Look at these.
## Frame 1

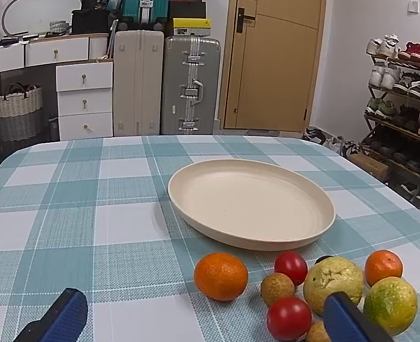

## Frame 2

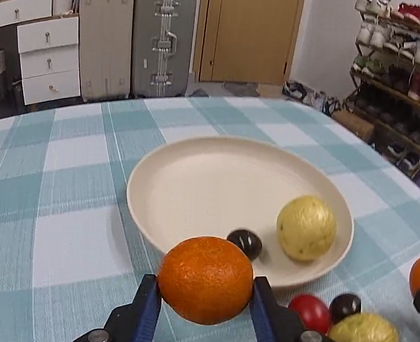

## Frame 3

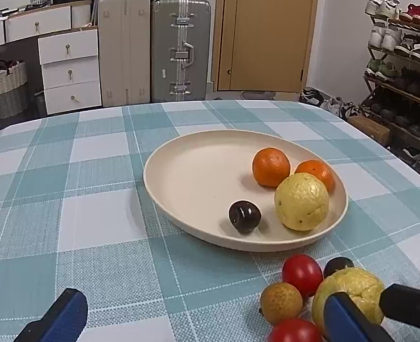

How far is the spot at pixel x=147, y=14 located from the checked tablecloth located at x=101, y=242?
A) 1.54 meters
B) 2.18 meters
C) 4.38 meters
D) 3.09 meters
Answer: A)
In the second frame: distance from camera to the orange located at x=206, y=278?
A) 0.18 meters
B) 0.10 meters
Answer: B)
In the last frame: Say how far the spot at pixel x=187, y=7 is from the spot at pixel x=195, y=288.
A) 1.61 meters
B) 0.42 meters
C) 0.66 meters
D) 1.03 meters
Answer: A)
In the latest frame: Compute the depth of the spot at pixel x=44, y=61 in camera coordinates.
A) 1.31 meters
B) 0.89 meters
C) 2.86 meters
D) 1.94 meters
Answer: A)
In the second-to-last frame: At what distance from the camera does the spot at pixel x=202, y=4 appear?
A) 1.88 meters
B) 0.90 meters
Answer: A)
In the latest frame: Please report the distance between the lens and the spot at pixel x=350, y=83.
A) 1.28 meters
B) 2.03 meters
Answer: B)
